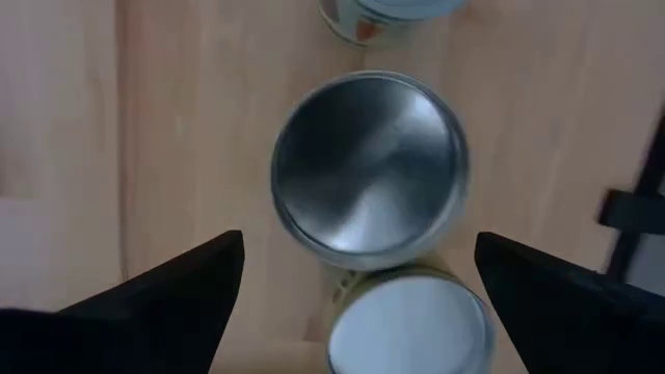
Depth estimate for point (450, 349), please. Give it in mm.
145 mm
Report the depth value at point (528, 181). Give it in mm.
227 mm
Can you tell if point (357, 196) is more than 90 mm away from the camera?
Yes
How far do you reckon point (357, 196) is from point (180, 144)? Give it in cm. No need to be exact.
13 cm
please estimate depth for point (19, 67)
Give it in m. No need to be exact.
0.18 m
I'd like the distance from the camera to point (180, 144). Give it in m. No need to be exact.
0.20 m
